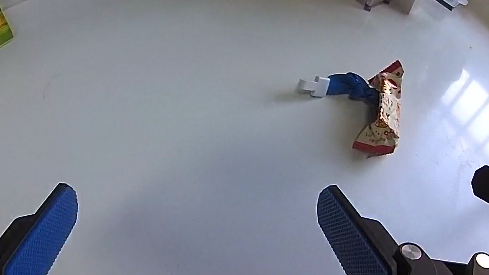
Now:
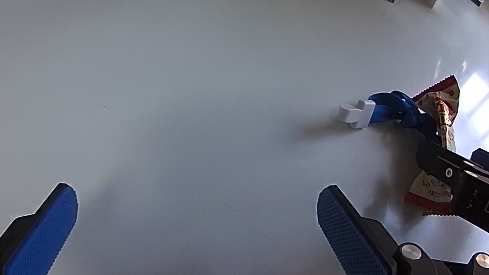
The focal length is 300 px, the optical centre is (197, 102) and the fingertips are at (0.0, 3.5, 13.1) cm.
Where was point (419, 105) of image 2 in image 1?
[370, 83]
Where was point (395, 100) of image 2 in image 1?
[349, 78]
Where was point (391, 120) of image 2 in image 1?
[345, 94]
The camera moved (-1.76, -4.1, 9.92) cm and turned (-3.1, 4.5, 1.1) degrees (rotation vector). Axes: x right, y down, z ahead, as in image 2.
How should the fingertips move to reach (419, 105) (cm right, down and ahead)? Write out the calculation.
In image 1: (370, 83)
Lens distortion: too large to triangulate
Depth by eye: about 19.8 cm
Right of the camera: about 18.2 cm
Down from the camera: about 0.2 cm
Offset = (right, down, depth) - fingertips = (18.2, 0.2, 19.8) - (0.0, 3.5, 13.1) = (18.2, -3.3, 6.7) cm
Between the fingers? no
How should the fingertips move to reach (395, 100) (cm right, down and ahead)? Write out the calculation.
In image 1: (349, 78)
Lens distortion: too large to triangulate
Depth by eye: about 19.3 cm
Right of the camera: about 15.1 cm
Down from the camera: about -0.2 cm
Offset = (right, down, depth) - fingertips = (15.1, -0.2, 19.3) - (0.0, 3.5, 13.1) = (15.1, -3.7, 6.2) cm
Between the fingers? no
